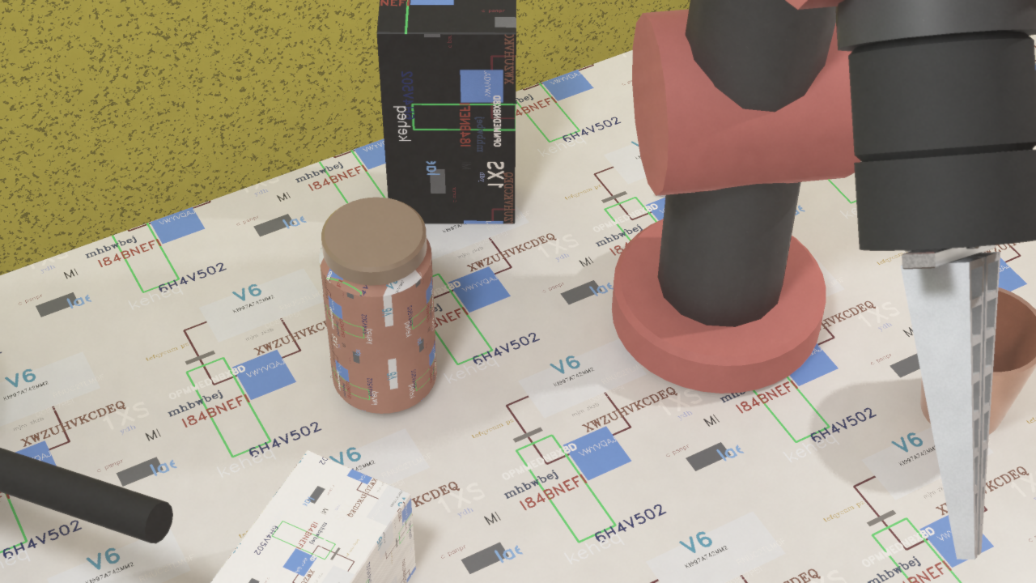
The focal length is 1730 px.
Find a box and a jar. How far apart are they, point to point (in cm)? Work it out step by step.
Box: at (450, 107), depth ≈ 112.1 cm
Jar: at (379, 304), depth ≈ 100.6 cm
Difference across the image ≈ 13.2 cm
Depth difference = 112.1 - 100.6 = 11.5 cm
Total distance = √(difference across the image² + depth difference²) = √(13.2² + 11.5²) = 17.5 cm
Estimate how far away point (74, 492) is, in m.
0.879
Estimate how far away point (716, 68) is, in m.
0.937
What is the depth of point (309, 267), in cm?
117.3
